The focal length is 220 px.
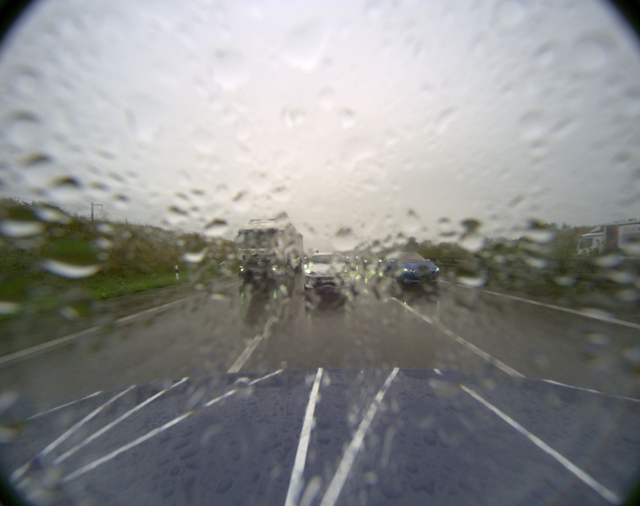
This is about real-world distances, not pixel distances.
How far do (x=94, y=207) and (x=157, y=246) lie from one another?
78.8ft

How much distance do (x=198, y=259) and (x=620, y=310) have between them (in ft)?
85.3

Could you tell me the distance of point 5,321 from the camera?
6217 millimetres

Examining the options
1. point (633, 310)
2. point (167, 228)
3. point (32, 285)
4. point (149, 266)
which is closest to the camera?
point (633, 310)

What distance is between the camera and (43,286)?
9735 mm

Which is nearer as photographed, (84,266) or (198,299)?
(198,299)

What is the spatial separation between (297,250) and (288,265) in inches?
179

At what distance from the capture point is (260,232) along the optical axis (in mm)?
12957

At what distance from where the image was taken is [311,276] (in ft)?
27.9

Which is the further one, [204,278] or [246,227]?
[204,278]

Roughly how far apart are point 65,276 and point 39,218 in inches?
239

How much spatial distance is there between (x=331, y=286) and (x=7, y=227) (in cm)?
1737

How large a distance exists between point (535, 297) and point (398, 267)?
15.4 feet

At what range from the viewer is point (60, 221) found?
1467 cm

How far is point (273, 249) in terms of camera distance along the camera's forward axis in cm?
1277

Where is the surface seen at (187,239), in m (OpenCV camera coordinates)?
(-16.34, -1.95, 27.49)

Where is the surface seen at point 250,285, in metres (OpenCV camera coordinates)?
(-3.92, 1.66, 12.48)

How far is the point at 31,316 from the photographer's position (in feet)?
22.3

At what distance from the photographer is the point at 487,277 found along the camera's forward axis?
10371 millimetres

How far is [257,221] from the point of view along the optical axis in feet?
51.1

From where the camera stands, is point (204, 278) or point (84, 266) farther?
point (204, 278)

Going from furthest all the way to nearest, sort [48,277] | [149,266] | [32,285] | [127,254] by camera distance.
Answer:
[149,266]
[127,254]
[48,277]
[32,285]

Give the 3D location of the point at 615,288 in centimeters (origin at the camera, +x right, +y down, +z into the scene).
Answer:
(726, 82, 554)
